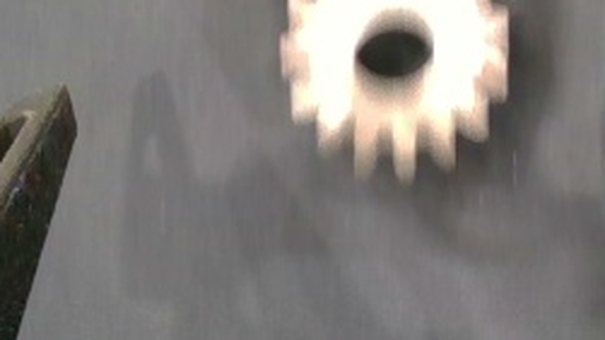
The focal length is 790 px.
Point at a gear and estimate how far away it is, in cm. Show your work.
Location: (396, 27)
Edges: (280, 53), (507, 53)
Apparent size = 507 − 280 = 227 px
Actual size ≈ 4.2 cm
Depth = focal length × actual size ÷ apparent size = 790 × 4.2 ÷ 227 = 14.6 cm
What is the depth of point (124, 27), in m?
0.173
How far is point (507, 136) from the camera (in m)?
0.173
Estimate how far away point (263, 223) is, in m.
0.180
